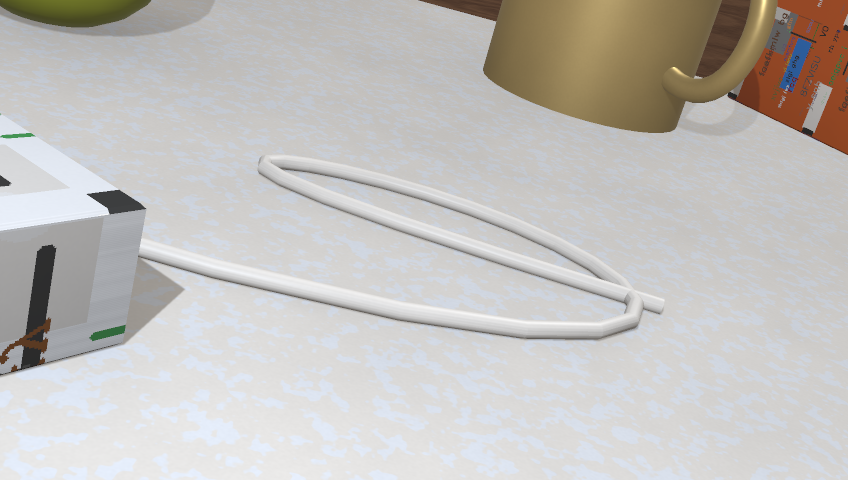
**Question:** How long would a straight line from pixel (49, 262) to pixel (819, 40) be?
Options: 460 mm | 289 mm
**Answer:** 460 mm

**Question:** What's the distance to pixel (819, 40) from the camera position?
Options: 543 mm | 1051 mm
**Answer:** 543 mm

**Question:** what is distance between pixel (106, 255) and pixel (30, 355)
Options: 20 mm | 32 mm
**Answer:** 20 mm

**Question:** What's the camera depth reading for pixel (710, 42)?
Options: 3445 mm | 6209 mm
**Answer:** 3445 mm

